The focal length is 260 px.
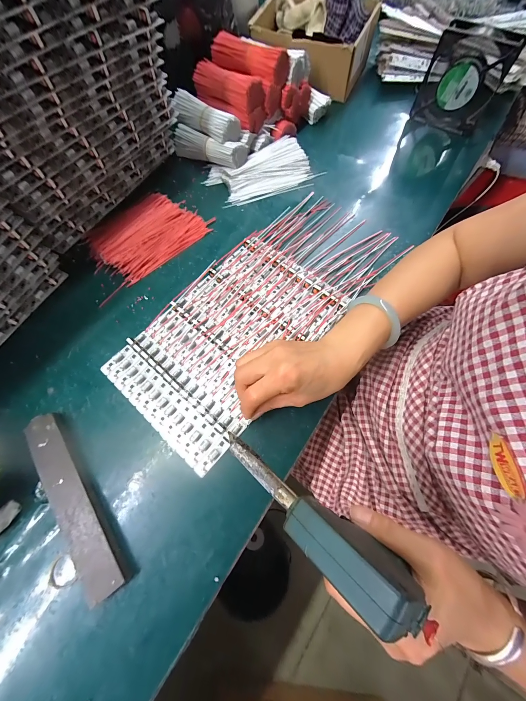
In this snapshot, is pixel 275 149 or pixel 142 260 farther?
pixel 275 149

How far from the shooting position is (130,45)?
317 mm

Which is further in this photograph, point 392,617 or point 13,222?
point 13,222

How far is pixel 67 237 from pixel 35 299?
0.355 feet

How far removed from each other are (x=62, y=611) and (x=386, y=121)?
89.9 centimetres

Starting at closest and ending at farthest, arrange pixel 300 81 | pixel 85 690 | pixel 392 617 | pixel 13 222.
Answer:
pixel 392 617
pixel 85 690
pixel 13 222
pixel 300 81

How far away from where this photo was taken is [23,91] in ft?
0.865

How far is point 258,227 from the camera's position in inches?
16.88

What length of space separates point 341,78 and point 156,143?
1.317 ft

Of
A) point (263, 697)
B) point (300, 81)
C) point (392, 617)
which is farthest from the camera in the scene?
point (263, 697)

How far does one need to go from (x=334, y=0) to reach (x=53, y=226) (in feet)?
2.198

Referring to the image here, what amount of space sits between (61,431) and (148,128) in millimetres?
457

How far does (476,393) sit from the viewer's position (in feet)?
0.687

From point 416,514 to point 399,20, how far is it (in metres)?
0.891

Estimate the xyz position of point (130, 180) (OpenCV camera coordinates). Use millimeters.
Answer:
(-227, -291, 442)

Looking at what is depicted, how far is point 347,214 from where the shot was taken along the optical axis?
16.85 inches

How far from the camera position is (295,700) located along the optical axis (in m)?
0.686

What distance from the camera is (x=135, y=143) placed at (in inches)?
15.67

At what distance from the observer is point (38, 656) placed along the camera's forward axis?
23.4cm

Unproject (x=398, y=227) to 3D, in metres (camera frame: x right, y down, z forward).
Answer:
(0.220, -0.199, 0.417)

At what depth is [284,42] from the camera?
48.1cm

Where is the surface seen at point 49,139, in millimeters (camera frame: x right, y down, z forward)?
(-264, -261, 318)
